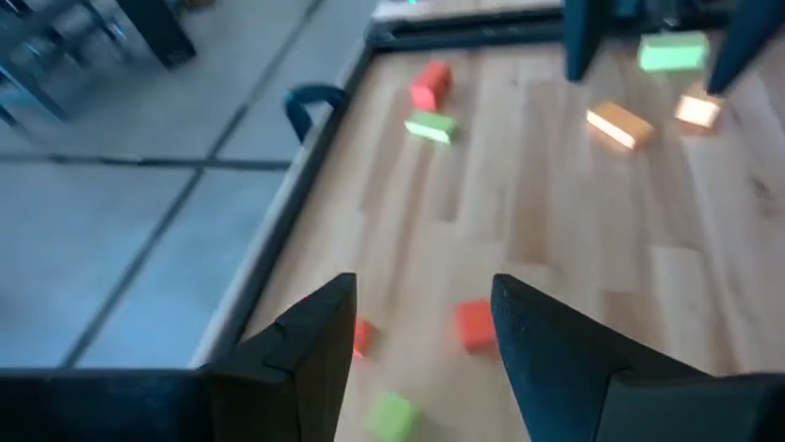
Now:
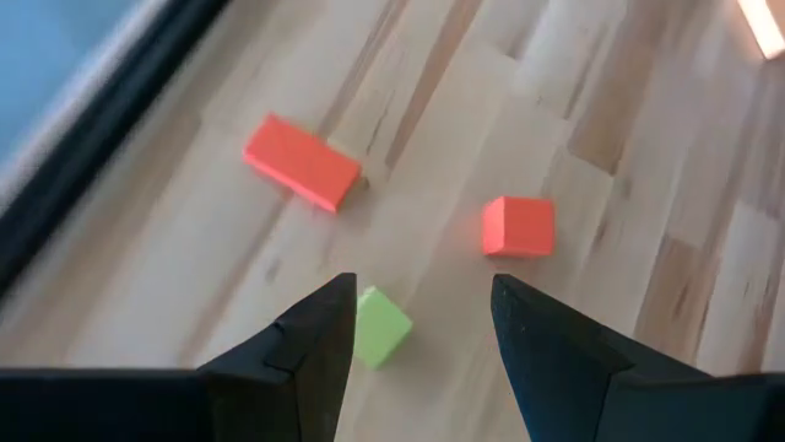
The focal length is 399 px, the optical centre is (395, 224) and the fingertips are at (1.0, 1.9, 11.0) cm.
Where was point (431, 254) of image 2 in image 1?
[429, 363]
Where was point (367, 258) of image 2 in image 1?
[388, 381]
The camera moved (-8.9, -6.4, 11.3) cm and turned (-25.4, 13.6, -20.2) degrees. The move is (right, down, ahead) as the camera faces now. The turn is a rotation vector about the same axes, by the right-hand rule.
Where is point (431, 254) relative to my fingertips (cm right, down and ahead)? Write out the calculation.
Match in image 1: (429, 363)
Lens distortion: small
With the camera's turn undone = (429, 363) rotated by (25.4, -13.6, 20.2) degrees = (317, 171)
Shift in x = 317 − 431 = -114 px
Pixels from centre = 317 − 395 = -78 px
Depth = (focal length × move right − pixels from centre × move ahead) / shift = (399 × (-8.9) − (-78) × 11.3) / (-114) = (-3551.1 − (-881.4)) / (-114) = -2669.7 / (-114) = 23.4 cm
Right of the camera = (x − centre x) × depth / focal length = (431 − 395) × 23.4 / 399 = 2.1 cm
Down from the camera = (y − centre y) × depth / focal length = (254 − 224) × 23.4 / 399 = 1.8 cm
Offset = (right, down, depth) − fingertips = (2.1, 1.8, 23.4) − (1.0, 1.9, 11.0) = (1.1, -0.1, 12.4) cm
Is that point where the fingertips would close? no
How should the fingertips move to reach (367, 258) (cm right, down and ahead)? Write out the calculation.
Match in image 1: (388, 381)
Lens distortion: small
With the camera's turn undone = (388, 381) rotated by (25.4, -13.6, 20.2) degrees = (272, 173)
Shift in x = 272 − 367 = -95 px
Pixels from centre = 272 − 395 = -123 px
Depth = (focal length × move right − pixels from centre × move ahead) / shift = (399 × (-8.9) − (-123) × 11.3) / (-95) = (-3551.1 − (-1389.9)) / (-95) = -2161.2 / (-95) = 22.7 cm
Right of the camera = (x − centre x) × depth / focal length = (367 − 395) × 22.7 / 399 = -1.6 cm
Down from the camera = (y − centre y) × depth / focal length = (258 − 224) × 22.7 / 399 = 1.9 cm
Offset = (right, down, depth) − fingertips = (-1.6, 1.9, 22.7) − (1.0, 1.9, 11.0) = (-2.6, 0.0, 11.7) cm
Is that point where the fingertips would close? no
